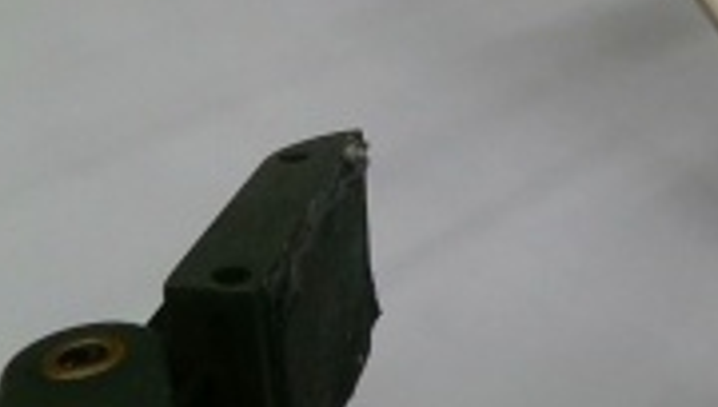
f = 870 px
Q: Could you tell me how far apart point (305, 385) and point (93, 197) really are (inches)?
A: 6.3
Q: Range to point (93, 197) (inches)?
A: 9.2
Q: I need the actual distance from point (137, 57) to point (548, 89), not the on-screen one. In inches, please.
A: 4.8
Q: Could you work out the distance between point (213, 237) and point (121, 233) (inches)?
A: 5.7
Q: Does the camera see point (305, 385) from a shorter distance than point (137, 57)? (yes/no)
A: yes
